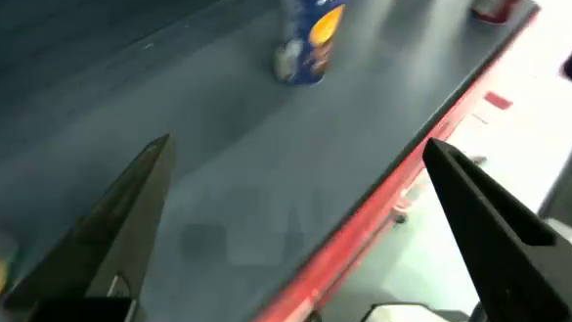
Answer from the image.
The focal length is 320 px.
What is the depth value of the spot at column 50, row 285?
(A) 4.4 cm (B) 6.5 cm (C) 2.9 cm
B
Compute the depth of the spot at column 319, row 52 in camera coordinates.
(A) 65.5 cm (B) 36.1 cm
B
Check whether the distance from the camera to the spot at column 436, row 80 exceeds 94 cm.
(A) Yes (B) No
B
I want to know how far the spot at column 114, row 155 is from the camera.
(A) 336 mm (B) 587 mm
A
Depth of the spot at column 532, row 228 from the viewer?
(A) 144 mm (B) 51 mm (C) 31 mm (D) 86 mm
D
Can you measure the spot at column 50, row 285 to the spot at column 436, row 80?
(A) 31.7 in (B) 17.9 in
B
